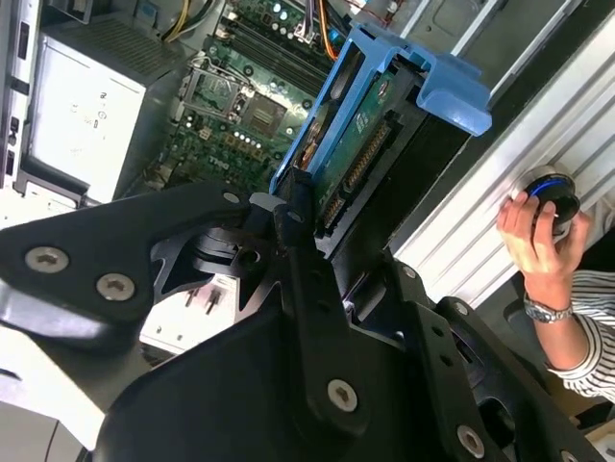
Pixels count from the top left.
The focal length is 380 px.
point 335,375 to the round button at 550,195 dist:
50.3cm
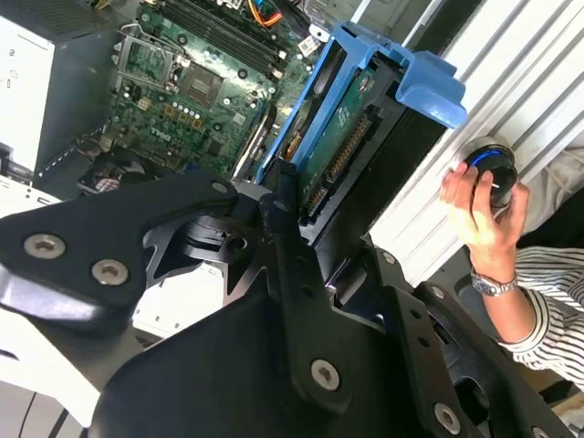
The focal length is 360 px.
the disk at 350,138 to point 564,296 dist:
85.7cm
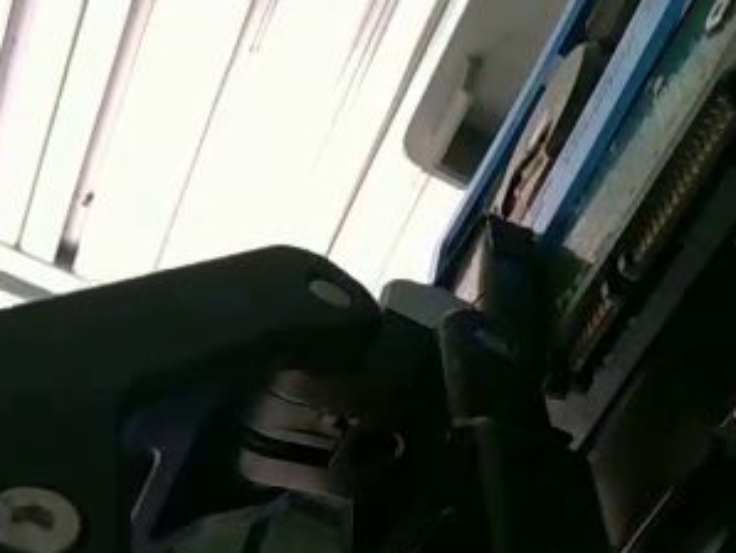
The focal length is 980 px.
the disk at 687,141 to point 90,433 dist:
7.1cm
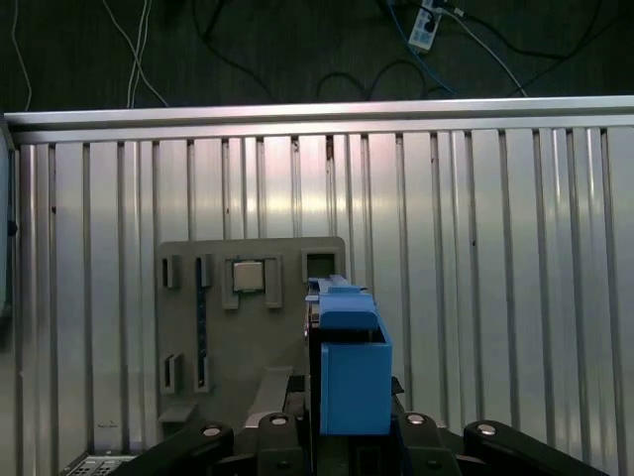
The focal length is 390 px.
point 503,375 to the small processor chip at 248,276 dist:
30.9cm
